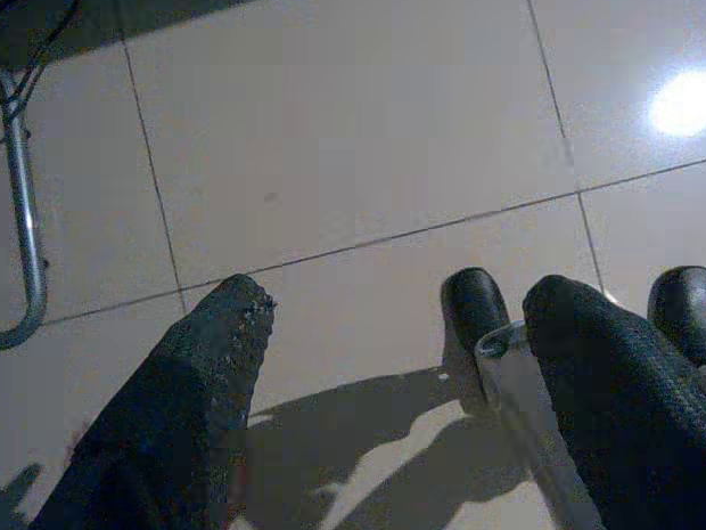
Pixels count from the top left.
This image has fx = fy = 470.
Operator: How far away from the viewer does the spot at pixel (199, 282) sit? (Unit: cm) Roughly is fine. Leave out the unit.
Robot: 66
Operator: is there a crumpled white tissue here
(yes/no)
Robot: no
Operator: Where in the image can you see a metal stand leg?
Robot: (21, 220)
